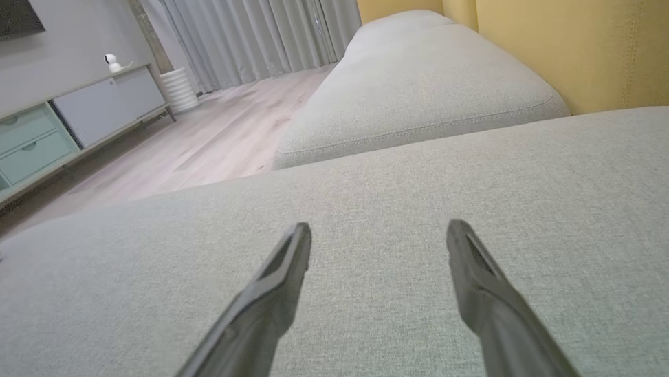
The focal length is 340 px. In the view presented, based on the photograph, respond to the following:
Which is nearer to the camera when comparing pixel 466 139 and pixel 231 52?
pixel 466 139

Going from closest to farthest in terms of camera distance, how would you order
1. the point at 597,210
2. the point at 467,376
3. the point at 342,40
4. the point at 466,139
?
the point at 467,376 < the point at 597,210 < the point at 466,139 < the point at 342,40

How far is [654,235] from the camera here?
0.188 metres

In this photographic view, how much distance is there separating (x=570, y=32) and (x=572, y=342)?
607 millimetres

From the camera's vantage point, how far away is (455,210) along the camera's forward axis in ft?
0.863

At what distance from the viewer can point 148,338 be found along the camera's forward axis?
245 mm

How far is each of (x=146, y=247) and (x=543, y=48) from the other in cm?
78.9

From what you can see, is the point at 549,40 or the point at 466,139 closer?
the point at 466,139

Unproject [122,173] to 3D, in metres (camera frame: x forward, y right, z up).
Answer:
(2.126, -1.237, 0.083)

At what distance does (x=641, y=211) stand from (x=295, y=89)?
2878 millimetres

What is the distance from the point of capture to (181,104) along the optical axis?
324.4 centimetres

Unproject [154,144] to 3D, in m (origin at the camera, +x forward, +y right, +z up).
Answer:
(2.540, -1.254, 0.308)

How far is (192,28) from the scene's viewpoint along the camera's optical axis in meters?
3.736

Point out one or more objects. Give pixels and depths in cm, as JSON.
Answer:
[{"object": "cabinet", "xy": [23, 143], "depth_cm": 192.4}]

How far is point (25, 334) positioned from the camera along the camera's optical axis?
0.297m

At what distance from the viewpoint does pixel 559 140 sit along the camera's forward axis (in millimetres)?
327

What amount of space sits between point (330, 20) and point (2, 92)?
2570 millimetres

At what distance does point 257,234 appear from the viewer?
31.4 cm
